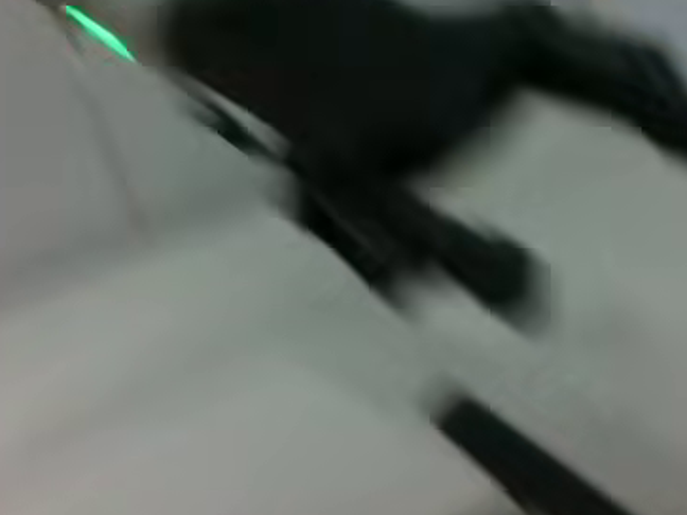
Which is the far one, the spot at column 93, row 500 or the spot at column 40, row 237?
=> The spot at column 40, row 237
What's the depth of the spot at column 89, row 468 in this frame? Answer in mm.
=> 527 mm
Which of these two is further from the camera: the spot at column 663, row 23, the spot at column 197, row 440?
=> The spot at column 663, row 23
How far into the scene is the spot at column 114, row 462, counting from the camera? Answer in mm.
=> 525 mm
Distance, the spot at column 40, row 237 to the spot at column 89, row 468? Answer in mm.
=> 272 mm
